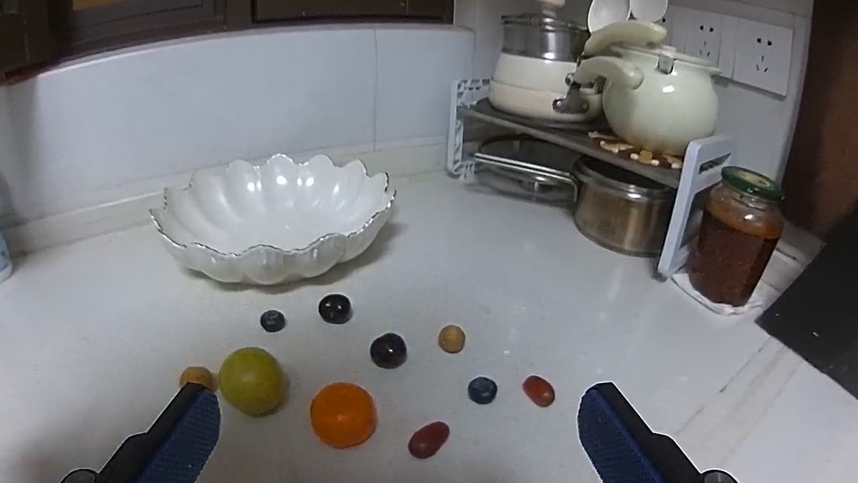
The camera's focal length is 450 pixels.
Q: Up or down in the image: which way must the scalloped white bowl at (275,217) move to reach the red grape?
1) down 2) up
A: 1
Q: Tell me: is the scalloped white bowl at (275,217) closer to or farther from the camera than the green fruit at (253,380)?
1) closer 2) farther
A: 2
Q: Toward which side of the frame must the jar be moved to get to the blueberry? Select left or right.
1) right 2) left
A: 2
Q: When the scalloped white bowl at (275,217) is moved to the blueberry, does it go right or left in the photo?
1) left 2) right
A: 2
